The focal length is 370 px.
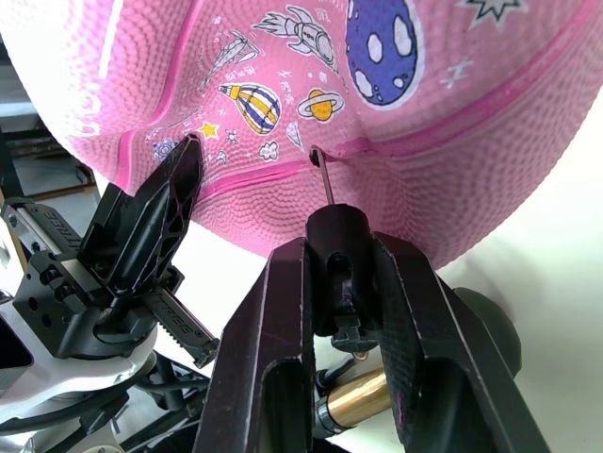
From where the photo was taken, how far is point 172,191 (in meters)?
0.154

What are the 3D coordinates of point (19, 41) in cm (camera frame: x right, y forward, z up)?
(-6.2, 8.1, 4.0)

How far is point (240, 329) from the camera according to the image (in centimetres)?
6.5

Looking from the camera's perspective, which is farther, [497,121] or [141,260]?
[141,260]

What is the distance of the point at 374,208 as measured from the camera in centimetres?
12.3

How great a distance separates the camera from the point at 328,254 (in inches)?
3.43

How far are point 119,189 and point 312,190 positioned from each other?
8.6 cm

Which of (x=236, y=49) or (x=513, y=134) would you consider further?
(x=236, y=49)

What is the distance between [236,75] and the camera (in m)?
0.125

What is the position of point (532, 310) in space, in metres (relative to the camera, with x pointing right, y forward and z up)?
(0.113, 0.178, -0.042)

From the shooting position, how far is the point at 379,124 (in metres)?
0.071

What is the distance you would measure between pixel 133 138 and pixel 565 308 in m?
0.199

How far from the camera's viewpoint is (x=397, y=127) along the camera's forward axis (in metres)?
0.068

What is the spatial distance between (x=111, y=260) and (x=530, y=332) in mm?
205

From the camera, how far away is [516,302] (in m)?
0.182

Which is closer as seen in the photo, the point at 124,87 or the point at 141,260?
the point at 124,87

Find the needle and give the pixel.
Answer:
(326, 184)

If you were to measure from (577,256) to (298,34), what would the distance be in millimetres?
151
